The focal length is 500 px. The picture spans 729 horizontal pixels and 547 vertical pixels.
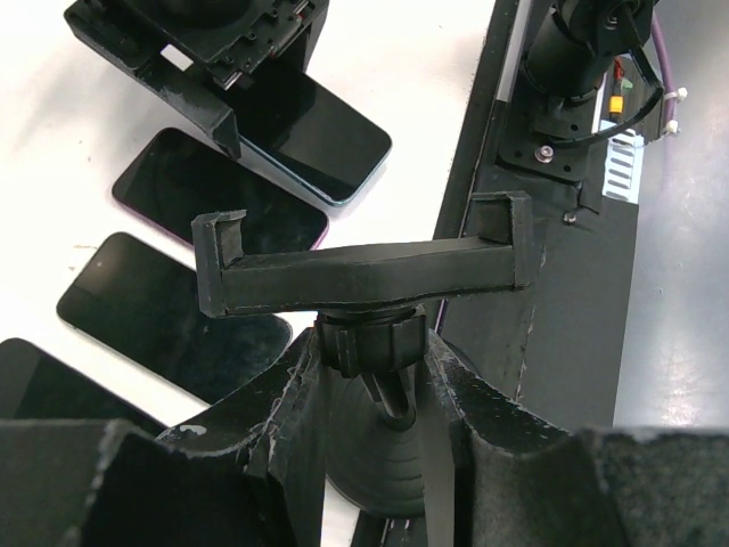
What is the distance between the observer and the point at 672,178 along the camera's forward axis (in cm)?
38.8

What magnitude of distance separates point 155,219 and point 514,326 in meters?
0.262

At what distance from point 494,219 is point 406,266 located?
0.090 feet

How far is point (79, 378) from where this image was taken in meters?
0.317

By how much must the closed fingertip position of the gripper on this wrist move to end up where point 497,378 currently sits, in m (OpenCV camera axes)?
(0.086, 0.051, 0.179)

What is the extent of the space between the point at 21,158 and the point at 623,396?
18.30 inches

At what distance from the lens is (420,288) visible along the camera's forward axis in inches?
4.50

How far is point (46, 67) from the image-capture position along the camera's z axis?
39.8 cm

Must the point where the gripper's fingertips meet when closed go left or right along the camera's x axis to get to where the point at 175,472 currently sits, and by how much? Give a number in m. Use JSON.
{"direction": "left", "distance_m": 0.019}

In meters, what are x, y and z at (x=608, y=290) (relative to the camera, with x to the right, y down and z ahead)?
(0.178, 0.012, 0.354)

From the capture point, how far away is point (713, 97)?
416 mm

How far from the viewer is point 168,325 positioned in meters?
0.328

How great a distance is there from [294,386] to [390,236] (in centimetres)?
26.8

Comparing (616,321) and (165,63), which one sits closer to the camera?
(165,63)

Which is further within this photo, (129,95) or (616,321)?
(129,95)

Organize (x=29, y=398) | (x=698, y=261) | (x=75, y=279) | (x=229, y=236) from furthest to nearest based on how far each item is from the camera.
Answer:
1. (x=698, y=261)
2. (x=75, y=279)
3. (x=29, y=398)
4. (x=229, y=236)

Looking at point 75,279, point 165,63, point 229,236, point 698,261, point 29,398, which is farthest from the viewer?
point 698,261

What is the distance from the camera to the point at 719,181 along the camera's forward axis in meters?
0.389

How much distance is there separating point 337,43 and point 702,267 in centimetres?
33.9

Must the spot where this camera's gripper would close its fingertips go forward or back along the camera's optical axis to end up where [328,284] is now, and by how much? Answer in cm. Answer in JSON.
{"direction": "back", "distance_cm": 3.5}

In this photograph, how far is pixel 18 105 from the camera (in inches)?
15.19

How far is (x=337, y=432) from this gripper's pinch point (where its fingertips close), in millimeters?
183

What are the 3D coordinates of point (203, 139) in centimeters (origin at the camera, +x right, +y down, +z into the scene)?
(-12.2, -10.1, 37.8)

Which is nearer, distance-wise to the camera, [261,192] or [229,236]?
[229,236]

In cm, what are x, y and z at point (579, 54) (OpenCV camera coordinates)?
(15.3, -15.7, 34.7)

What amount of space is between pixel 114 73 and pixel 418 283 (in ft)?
1.275

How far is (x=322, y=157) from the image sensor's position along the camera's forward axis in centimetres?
35.9
